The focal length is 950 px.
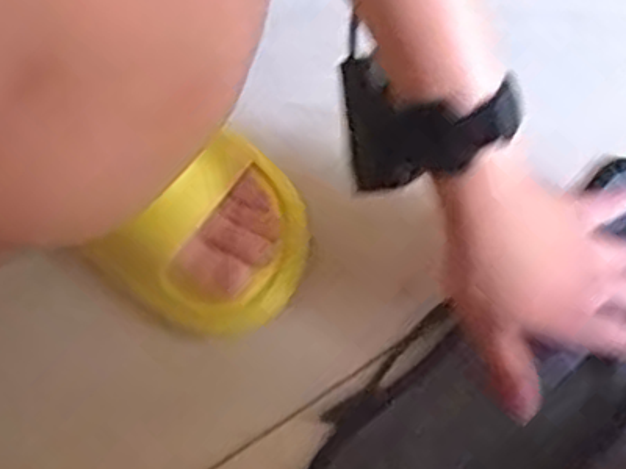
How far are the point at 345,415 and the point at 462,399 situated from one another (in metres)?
0.064

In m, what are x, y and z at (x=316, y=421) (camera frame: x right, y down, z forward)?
(0.002, 0.102, 0.526)

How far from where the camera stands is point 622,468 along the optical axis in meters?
0.510

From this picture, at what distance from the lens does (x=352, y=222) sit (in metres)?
0.580

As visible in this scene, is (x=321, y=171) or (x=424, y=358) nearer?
(x=424, y=358)

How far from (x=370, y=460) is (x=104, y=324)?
0.175 metres

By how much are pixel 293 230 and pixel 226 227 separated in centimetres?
4.0

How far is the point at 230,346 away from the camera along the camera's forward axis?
0.554 metres

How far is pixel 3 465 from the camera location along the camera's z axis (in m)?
0.528

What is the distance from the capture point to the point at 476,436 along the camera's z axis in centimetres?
51.0

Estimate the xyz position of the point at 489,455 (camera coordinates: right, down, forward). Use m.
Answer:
(0.092, 0.116, 0.509)

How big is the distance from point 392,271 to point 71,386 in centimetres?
19.9

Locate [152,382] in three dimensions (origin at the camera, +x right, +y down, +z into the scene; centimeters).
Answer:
(-9.3, 8.5, 54.7)

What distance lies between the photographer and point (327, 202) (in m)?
0.586

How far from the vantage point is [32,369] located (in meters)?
0.549

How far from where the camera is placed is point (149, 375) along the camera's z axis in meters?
0.549

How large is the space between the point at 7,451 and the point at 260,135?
238mm

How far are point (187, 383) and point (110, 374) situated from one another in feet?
0.149

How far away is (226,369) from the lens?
548 mm
